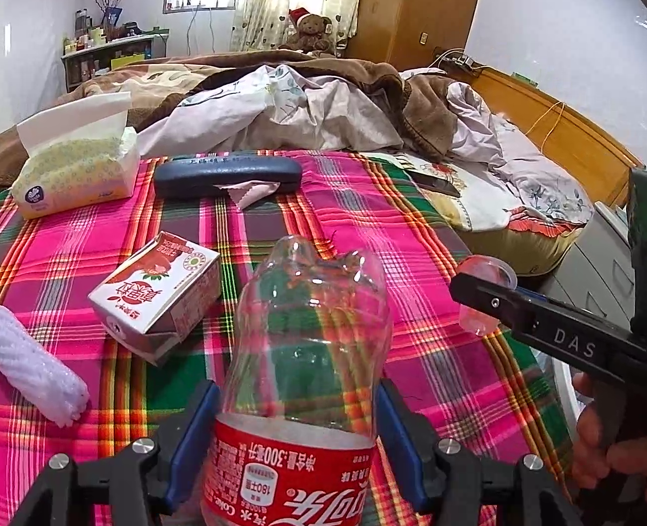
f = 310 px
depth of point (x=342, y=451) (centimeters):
8
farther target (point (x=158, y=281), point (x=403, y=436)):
point (x=158, y=281)
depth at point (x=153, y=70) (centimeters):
106
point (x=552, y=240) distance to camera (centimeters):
74
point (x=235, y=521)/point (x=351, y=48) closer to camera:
point (x=235, y=521)
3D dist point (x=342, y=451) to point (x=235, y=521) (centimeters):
4
